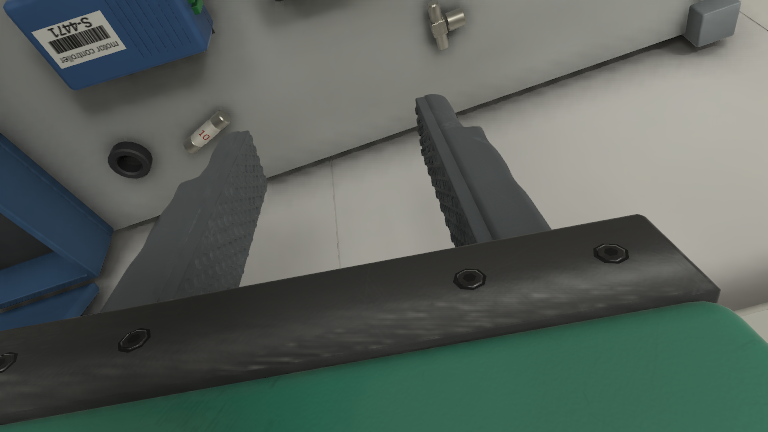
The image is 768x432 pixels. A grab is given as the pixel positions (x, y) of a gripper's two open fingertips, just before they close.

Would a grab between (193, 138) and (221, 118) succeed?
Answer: No

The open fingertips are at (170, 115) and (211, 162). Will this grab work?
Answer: Yes

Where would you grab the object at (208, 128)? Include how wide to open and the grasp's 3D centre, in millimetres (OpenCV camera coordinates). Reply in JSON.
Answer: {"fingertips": [[190, 116], [223, 140]], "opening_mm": 36, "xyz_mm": [-162, -80, 440]}

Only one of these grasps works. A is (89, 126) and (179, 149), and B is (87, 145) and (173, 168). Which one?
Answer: B

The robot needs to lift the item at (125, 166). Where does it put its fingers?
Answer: [[98, 145], [163, 167]]

